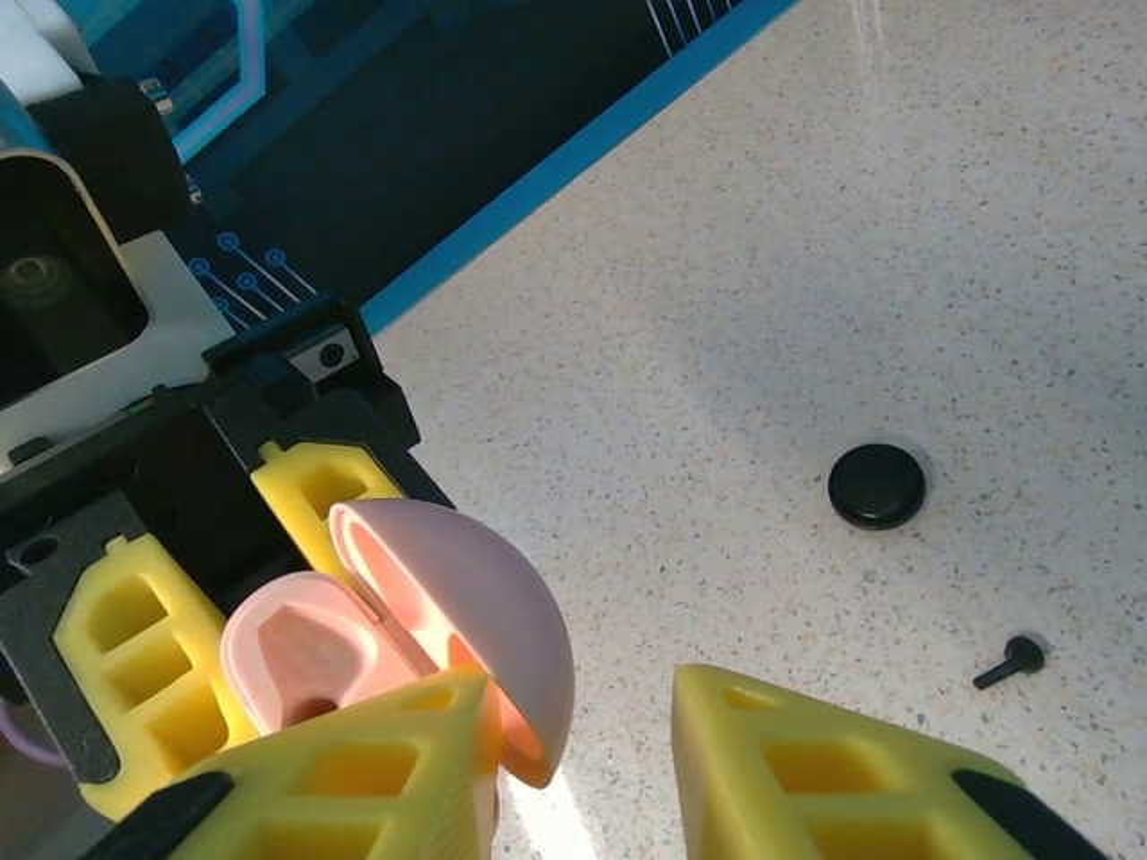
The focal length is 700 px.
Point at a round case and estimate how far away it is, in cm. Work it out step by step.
Position in the image: (877, 486)
Edge pixels: (877, 443), (877, 531)
Size in pixels = 531 - 443 = 88 px
True size ≈ 4.8 cm
Depth = focal length * true size / size in pixels = 700 * 4.8 / 88 = 38.2 cm
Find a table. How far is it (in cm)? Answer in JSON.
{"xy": [753, 269], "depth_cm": 50.7}
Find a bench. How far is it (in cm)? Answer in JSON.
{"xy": [807, 269], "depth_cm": 48.5}
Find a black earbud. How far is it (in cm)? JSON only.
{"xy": [1008, 665], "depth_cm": 31.2}
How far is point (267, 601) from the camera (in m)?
0.108
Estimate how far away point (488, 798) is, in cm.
8.4
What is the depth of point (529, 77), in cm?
66.1
